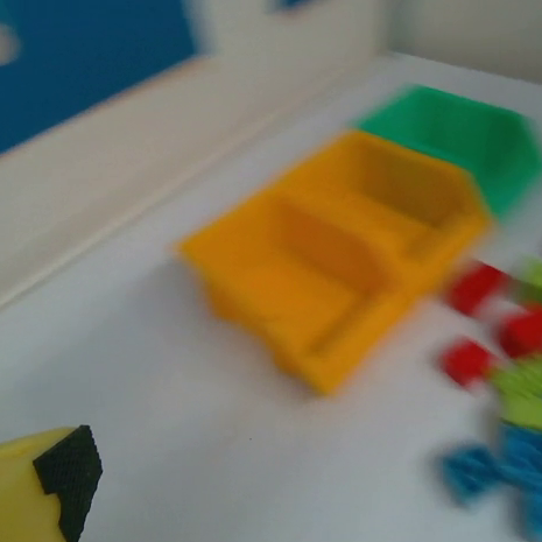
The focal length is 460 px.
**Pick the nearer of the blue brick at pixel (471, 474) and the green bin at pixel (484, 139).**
The blue brick, I think.

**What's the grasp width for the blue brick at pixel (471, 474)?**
Probably around 1.4 inches.

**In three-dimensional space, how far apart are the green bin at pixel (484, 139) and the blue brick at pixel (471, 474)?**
Close to 14.8 inches.

